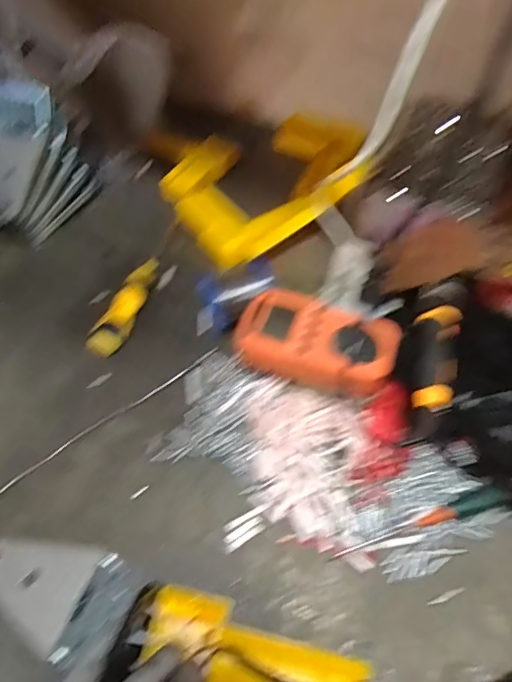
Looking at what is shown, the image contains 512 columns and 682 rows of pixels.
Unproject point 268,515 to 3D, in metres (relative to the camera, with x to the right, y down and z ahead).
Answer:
(0.010, 0.141, 0.360)

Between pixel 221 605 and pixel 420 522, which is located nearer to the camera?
pixel 221 605

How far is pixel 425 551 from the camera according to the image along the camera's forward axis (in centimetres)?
34.1

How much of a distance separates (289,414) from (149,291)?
20.9cm

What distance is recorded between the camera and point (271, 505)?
0.364 metres

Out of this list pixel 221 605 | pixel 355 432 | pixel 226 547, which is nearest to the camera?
pixel 221 605

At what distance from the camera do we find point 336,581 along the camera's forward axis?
0.335 m

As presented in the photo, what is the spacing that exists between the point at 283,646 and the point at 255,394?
0.637 feet

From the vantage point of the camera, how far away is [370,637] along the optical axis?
31.6 cm

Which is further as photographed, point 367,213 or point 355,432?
point 367,213

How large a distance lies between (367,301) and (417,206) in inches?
5.32

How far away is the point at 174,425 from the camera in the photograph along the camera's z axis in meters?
0.404

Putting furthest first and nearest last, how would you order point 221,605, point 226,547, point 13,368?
point 13,368 → point 226,547 → point 221,605

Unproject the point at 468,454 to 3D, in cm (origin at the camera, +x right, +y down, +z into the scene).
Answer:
(17.9, 9.6, 37.6)

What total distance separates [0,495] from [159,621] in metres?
0.168

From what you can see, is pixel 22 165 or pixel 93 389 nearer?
pixel 93 389

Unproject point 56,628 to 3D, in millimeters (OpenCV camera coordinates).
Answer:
(-134, 193, 299)

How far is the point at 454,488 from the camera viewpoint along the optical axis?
1.184 feet

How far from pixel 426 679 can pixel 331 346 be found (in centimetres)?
24.3

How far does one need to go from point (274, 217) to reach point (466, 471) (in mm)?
338

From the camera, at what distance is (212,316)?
1.519 ft

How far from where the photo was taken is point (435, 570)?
0.336 meters

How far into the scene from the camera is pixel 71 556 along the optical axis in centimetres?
32.6
